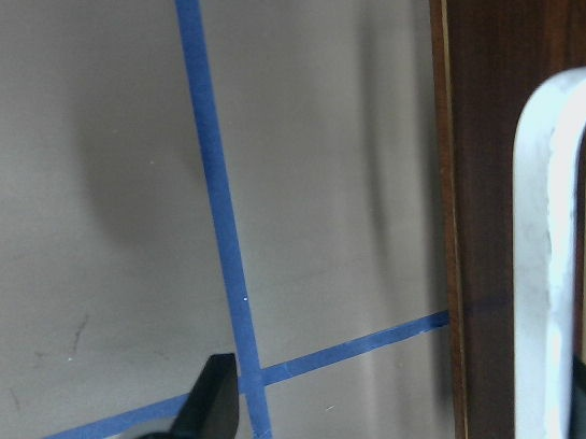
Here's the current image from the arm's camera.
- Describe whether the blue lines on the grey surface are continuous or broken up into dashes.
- The blue lines are continuous.
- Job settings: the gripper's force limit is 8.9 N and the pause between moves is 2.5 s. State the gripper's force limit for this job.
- The gripper's force limit is 8.9 N.
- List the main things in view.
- A grey surface with blue lines, a dark brown panel with lighter edges, a white bar-like piece with a rounded end, and a black object at the bottom edge are in view.
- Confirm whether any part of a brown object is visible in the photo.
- Yes, on the right side.
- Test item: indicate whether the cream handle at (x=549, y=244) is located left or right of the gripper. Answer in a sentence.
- The side of the gripper that the cream handle at (x=549, y=244) is on is the right.
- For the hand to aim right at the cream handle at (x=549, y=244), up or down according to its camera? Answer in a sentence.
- In the gripper's camera frame, the direction toward the cream handle at (x=549, y=244) is up.
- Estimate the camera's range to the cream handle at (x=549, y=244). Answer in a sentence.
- The camera sees the cream handle at (x=549, y=244) at a depth of 4.9 inches.
